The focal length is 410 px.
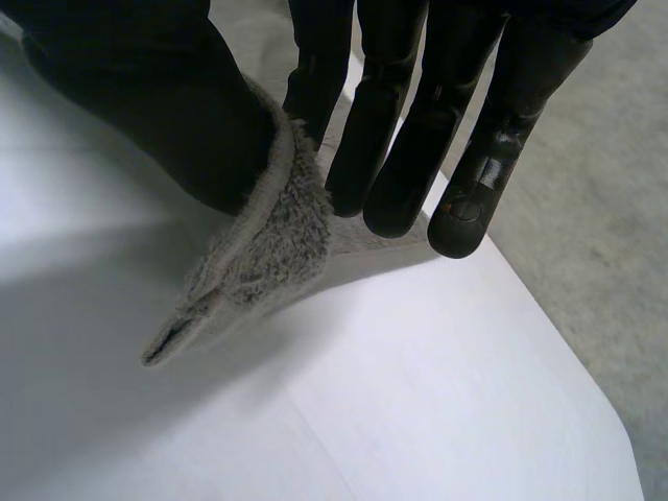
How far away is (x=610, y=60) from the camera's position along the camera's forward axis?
539 mm

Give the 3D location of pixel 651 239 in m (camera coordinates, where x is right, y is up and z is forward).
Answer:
(0.439, 0.010, 0.556)

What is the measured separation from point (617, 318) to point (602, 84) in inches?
13.08

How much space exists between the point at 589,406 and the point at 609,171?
1.048 ft

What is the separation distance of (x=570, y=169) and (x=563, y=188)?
0.028 meters

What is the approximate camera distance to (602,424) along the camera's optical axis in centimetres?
54.1

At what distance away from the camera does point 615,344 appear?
23.76 inches

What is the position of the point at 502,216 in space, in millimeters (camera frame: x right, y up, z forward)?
(270, 48, 644)

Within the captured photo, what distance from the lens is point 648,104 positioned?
52.9cm

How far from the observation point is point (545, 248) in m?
0.623

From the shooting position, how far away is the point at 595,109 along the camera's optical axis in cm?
55.7

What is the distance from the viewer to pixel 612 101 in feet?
1.793

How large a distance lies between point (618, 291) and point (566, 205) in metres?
0.145

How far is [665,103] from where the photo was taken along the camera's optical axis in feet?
1.709

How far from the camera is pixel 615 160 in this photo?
21.97 inches

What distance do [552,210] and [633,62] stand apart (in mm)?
211

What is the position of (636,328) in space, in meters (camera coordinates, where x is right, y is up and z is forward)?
(0.440, -0.117, 0.586)

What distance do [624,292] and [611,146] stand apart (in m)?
0.208
